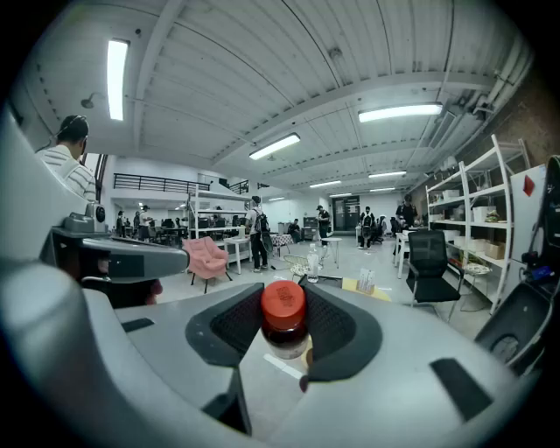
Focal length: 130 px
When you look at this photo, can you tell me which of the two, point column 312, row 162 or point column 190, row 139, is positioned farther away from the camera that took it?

Point column 312, row 162

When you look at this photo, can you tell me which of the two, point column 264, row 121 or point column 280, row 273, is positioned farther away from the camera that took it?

Point column 280, row 273

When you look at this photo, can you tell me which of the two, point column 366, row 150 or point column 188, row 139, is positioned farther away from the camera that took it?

Point column 366, row 150

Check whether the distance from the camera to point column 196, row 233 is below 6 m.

Yes

